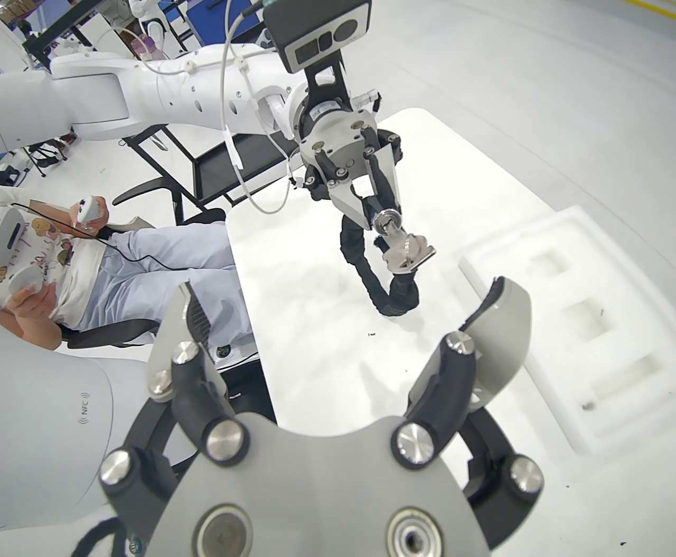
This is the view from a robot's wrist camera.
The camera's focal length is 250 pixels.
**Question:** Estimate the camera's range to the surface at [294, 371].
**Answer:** 18.0 in

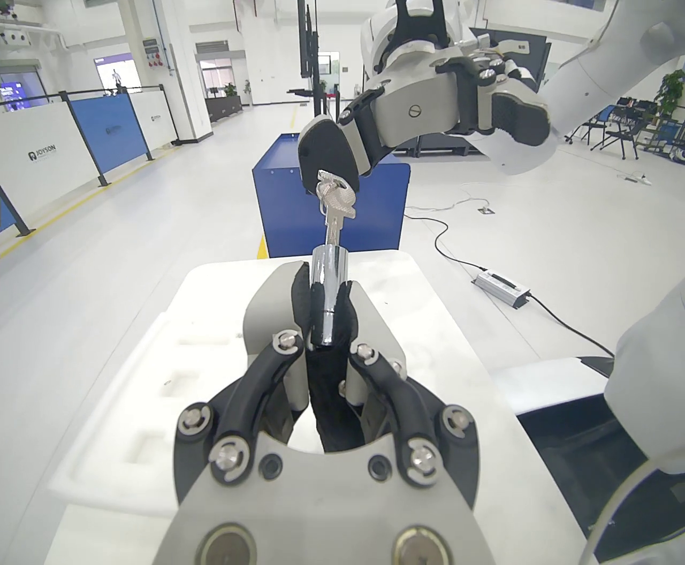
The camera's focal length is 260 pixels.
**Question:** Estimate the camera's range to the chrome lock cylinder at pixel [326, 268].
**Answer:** 4.9 in

